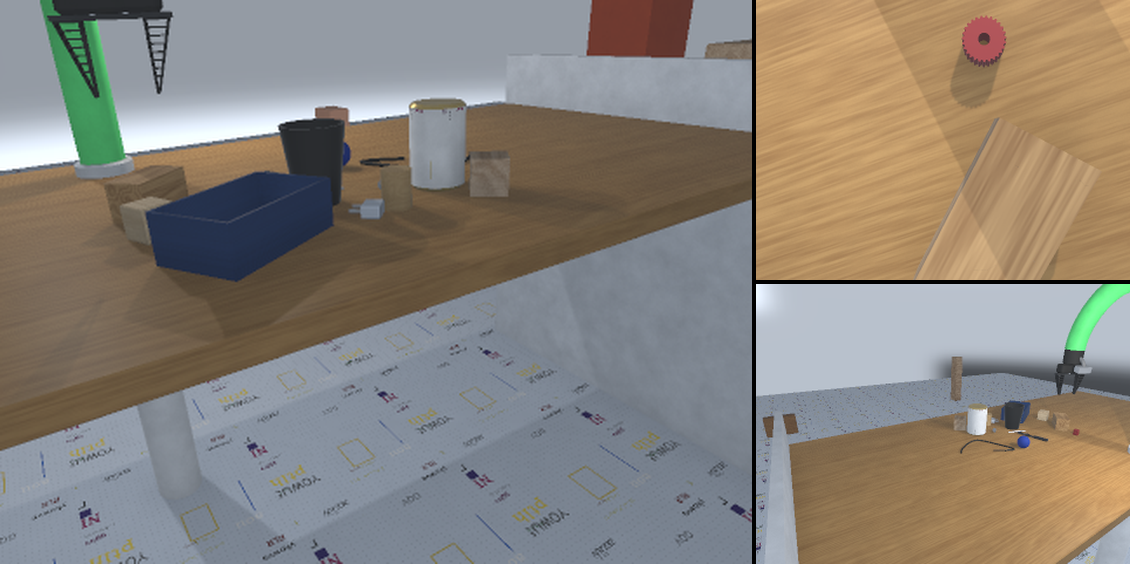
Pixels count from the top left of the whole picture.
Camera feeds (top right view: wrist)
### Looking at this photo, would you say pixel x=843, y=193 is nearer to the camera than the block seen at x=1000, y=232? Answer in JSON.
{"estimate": false}

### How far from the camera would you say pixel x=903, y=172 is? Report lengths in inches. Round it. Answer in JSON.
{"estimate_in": 9}

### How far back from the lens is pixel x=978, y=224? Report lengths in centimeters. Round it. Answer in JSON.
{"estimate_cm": 19}

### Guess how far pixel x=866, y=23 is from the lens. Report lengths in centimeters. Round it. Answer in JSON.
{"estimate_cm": 24}

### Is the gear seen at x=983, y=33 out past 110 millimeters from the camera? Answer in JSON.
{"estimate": true}

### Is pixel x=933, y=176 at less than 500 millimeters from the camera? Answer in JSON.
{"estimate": true}

